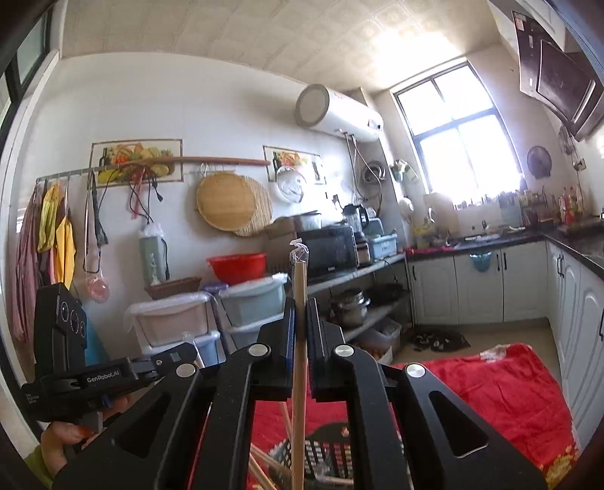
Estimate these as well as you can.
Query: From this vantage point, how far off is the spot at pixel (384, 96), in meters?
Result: about 2.275 m
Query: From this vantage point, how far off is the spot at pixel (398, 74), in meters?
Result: about 1.918 m
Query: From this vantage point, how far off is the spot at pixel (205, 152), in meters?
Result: about 1.273 m
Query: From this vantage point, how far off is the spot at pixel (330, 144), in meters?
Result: about 2.058 m
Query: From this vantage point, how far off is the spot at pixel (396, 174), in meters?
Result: about 2.170 m
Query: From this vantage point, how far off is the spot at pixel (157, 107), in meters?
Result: about 1.084 m
